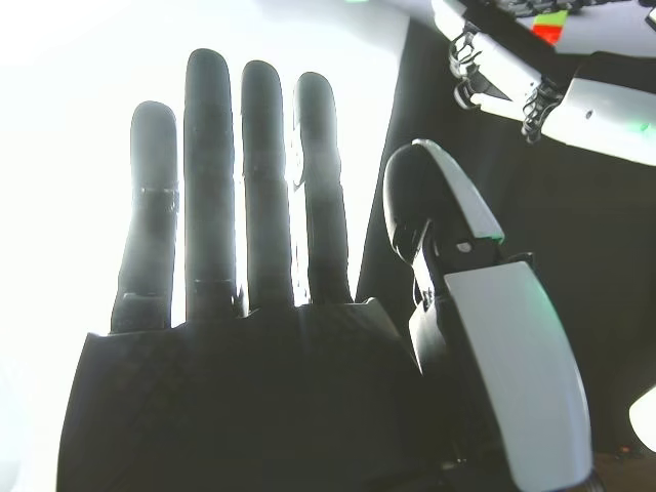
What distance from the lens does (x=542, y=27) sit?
32.9 centimetres

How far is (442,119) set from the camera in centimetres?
57.5
